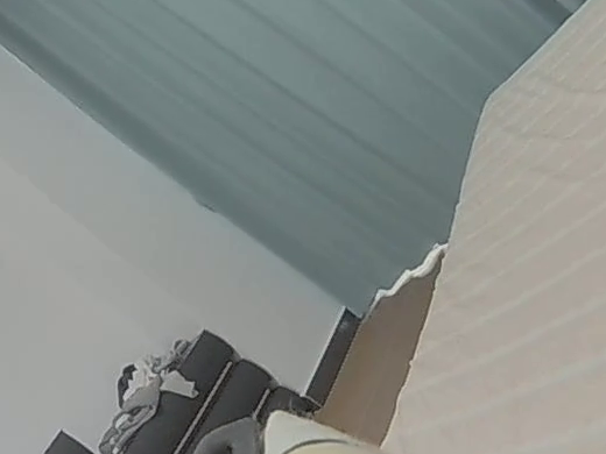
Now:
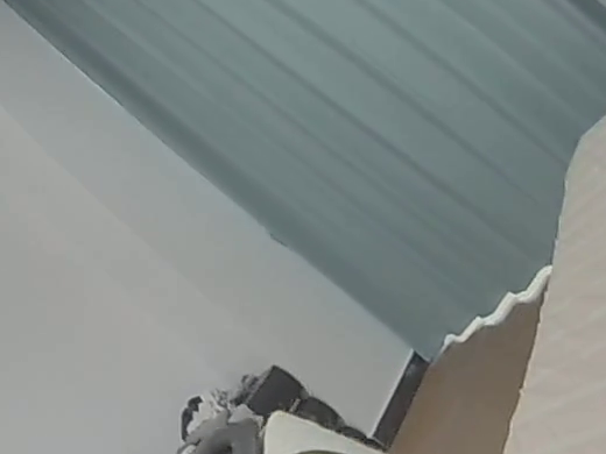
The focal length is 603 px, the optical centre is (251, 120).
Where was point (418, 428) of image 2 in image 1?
[349, 387]
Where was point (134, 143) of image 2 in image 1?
[56, 116]
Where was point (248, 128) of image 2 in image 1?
[168, 96]
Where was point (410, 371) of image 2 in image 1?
[342, 328]
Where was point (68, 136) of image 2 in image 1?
out of view
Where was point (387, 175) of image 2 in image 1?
[307, 138]
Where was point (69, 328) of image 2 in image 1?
[1, 305]
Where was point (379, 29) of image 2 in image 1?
out of view
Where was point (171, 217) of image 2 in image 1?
[96, 188]
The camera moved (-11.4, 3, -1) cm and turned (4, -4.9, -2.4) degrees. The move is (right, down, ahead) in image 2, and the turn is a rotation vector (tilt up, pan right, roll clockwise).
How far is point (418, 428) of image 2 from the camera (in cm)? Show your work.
In image 1: (349, 387)
Lens distortion: too large to triangulate
Depth: about 202.4 cm
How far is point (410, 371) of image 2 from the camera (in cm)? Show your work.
In image 1: (342, 328)
Lens distortion: too large to triangulate
Depth: about 238.7 cm
